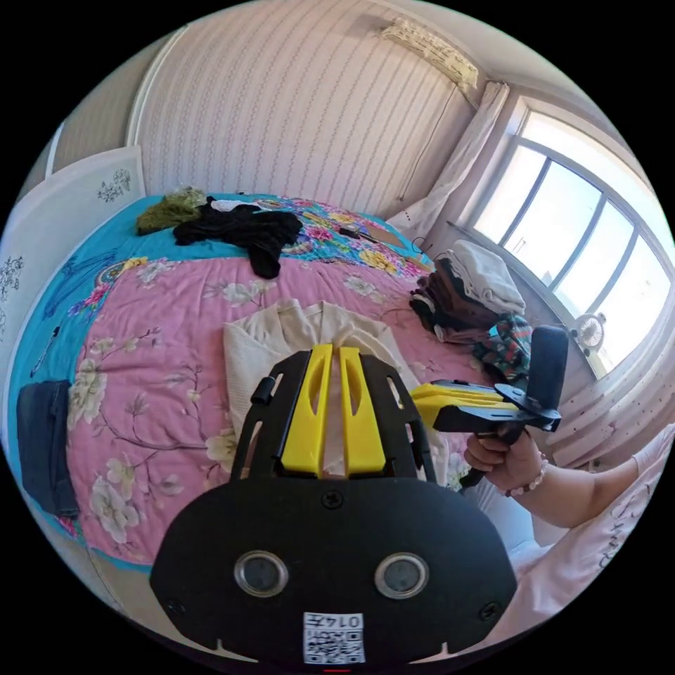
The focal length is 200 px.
**How much distance separates the camera from point 238,419?
(A) 518 mm (B) 284 mm**
(B) 284 mm

**Say how much deeper point 220,268 sits than point 261,350.
(A) 223 mm (B) 131 mm (C) 77 mm (D) 380 mm**
(B) 131 mm

**Please compute the straight-line distance between point 220,268 and point 256,379.
(A) 407 mm (B) 2272 mm (C) 1280 mm (D) 722 mm**
(A) 407 mm

**what depth is point 362,316 at
(A) 572 mm (B) 312 mm (C) 171 mm**
(A) 572 mm

**Compared to point 256,379, how much farther from the lens is point 275,266?
(A) 68 mm (B) 398 mm (C) 221 mm (D) 122 mm**
(C) 221 mm

